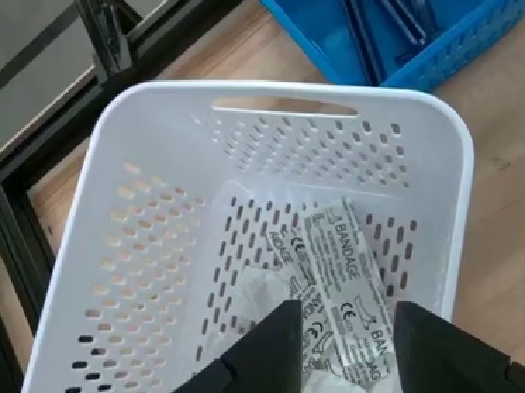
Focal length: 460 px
Compute the lateral displacement of the white basket @ (x=444, y=161) from the center of the fingertips.
[A] right 4.0cm
[B] left 4.0cm
A
From the camera, how far is the white basket @ (x=444, y=161)?
[A] 24.8cm
[B] 16.5cm
[C] 11.0cm
B
